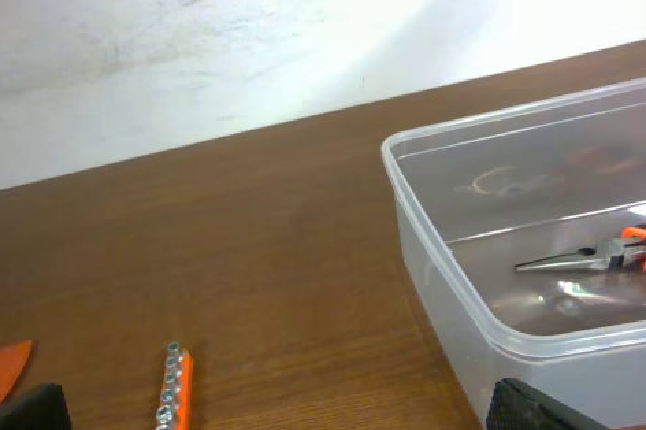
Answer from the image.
Please say if the pliers is on the left or right of the tool.

right

How big a vertical shift, in the gripper's own frame, aims the gripper at the socket rail, in millimeters? Roughly is fine.

139 mm down

Right or left: which way to slide the gripper toward the socket rail?

left

Would moving the gripper 80 mm in its pointing direction leave it still before the socket rail? True or false?

true

Where along the depth axis is the pliers, counting from the camera, in millimeters? Roughly is fine.

292 mm

